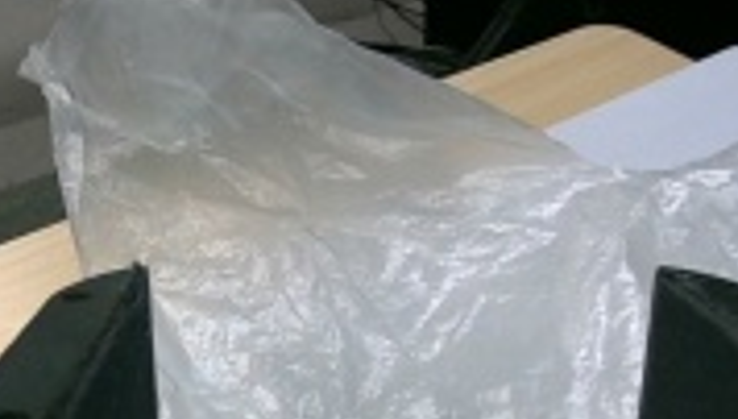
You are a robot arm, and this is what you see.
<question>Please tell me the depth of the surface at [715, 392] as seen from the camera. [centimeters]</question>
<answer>approximately 9.2 centimeters</answer>
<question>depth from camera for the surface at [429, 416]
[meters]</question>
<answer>approximately 0.274 meters</answer>
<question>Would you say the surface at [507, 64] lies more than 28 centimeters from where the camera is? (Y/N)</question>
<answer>Y</answer>
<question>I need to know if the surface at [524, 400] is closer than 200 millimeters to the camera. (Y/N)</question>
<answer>N</answer>
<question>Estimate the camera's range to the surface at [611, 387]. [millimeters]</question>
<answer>approximately 281 millimeters</answer>
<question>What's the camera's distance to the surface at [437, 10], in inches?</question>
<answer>approximately 61.3 inches</answer>
